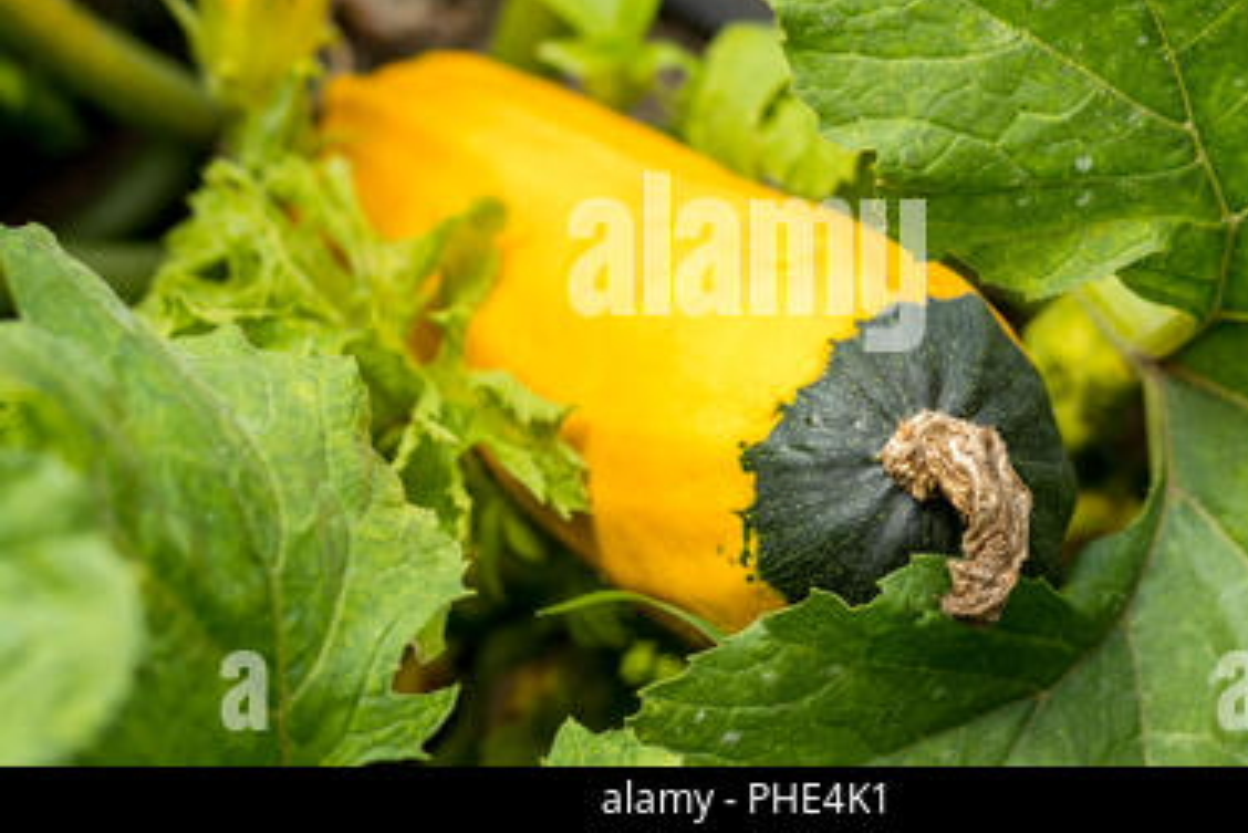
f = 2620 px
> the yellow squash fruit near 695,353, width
9.3 centimeters
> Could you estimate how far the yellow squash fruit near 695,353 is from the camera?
58.4 centimeters
